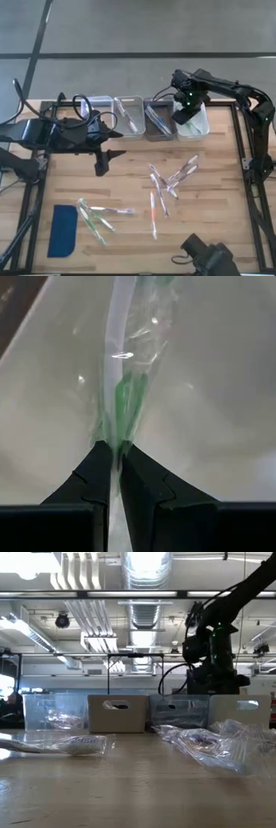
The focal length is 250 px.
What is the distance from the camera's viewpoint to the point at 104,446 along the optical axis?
0.098 m

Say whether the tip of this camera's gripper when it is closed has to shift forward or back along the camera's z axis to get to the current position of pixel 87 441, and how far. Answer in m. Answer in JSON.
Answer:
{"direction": "forward", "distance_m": 0.048}

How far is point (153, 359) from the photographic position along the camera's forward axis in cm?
13.8

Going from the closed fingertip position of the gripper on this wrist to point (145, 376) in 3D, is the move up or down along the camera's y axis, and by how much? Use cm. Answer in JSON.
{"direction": "up", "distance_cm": 3.8}

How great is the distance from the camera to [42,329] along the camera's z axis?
12.1 cm

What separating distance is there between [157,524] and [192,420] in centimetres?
10.2

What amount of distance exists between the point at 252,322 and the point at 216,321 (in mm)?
17

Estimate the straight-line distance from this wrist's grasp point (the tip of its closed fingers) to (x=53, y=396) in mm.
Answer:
59

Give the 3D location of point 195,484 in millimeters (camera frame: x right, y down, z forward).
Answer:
(37, 47, 175)

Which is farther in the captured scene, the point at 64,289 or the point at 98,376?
the point at 98,376

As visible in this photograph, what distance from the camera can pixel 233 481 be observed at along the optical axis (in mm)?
177

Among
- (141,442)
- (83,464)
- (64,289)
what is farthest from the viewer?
(141,442)

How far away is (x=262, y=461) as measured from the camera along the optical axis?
0.171m

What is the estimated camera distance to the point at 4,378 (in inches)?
5.21

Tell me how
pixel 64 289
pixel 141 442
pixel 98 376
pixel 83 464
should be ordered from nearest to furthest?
pixel 83 464, pixel 64 289, pixel 98 376, pixel 141 442

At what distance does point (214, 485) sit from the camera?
0.579ft

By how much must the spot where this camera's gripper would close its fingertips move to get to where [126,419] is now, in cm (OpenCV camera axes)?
(0.2, -1.4, 3.0)

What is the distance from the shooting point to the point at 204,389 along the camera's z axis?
0.151 meters

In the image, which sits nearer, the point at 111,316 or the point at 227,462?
the point at 111,316

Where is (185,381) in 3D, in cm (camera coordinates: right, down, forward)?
(2.6, -1.8, 14.7)

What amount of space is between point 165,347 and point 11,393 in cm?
9.2

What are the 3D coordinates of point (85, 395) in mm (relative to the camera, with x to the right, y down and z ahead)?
(-31, -11, 143)

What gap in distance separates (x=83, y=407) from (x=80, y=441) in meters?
0.024

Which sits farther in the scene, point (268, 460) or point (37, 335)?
point (268, 460)

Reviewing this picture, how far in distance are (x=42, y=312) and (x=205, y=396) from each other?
101mm

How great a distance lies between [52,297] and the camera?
0.117 m
